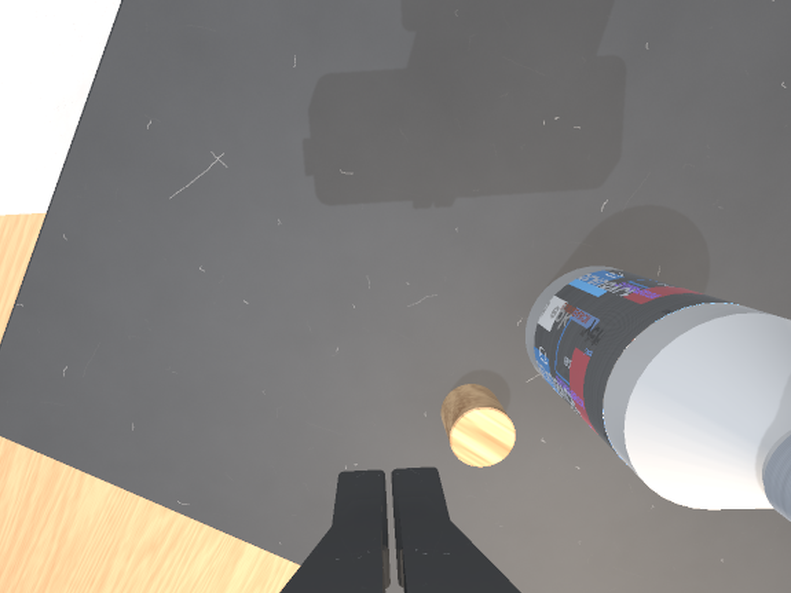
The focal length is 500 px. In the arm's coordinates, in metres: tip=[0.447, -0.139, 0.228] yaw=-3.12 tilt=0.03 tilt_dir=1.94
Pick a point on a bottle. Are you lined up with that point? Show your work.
Bottle: pixel (684, 388)
Spot straight below the gripper: (375, 298)
Gap right in the image ≈ 0.091 m
Gap up in the image ≈ -0.009 m
Image right, in the arm's axes = (cos(yaw), sin(yaw)) = (cos(-3.12), sin(-3.12)) = (-1.000, -0.022)
Image up, in the arm's axes = (-sin(yaw), cos(yaw)) = (0.022, -1.000)
Move = gap right × image right + gap up × image up = 0.091 × (-1.000, -0.022) + (-0.009) × (0.022, -1.000) = (-0.091, 0.007) m
Target = tip + move = (0.447, -0.139) + (-0.091, 0.007) = (0.356, -0.132) m
Length of the move = √((-0.091)² + 0.007²) = 0.091 m
Lined up (within 0.02 m)? 0.091 ≥ 0.02, so no
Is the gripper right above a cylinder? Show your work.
Cylinder: pixel (478, 425)
Spot straight below the gripper: (375, 298)
Gap right in the image ≈ 0.047 m
Gap up in the image ≈ -0.059 m
Image right, in the arm's axes = (cos(yaw), sin(yaw)) = (cos(-3.12), sin(-3.12)) = (-1.000, -0.022)
Image up, in the arm's axes = (-sin(yaw), cos(yaw)) = (0.022, -1.000)
Move = gap right × image right + gap up × image up = 0.047 × (-1.000, -0.022) + (-0.059) × (0.022, -1.000) = (-0.048, 0.058) m
Target = tip + move = (0.447, -0.139) + (-0.048, 0.058) = (0.399, -0.081) m
Length of the move = √((-0.048)² + 0.058²) = 0.075 m
Lined up (within 0.02 m)? 0.075 ≥ 0.02, so no
